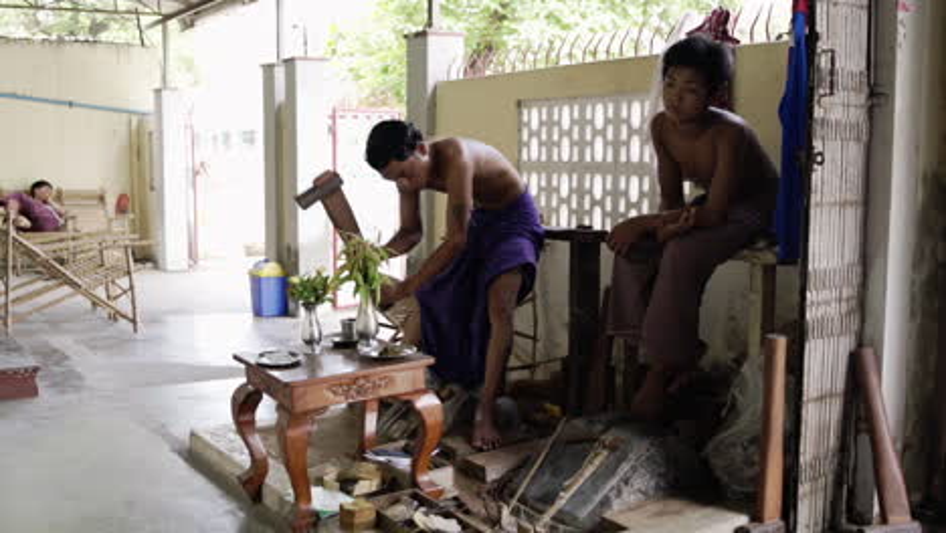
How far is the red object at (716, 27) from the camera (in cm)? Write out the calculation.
Endpoints: (686, 33), (739, 42)
Real span: about 24.5 cm
Span in pixels = sqrt((739 - 686)^2 + (42 - 33)^2) = 54 px
Focal length: about 950 px
Depth = focal length * real span / span in pixels = 950 * 24.5 / 54 = 431.0 cm
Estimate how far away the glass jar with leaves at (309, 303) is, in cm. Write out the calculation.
Endpoints: (297, 275), (316, 352)
Real span: about 33.4 cm
Span in pixels = sqrt((316 - 297)^2 + (352 - 275)^2) = 79 px
Depth = focal length * real span / span in pixels = 950 * 33.4 / 79 = 401.6 cm
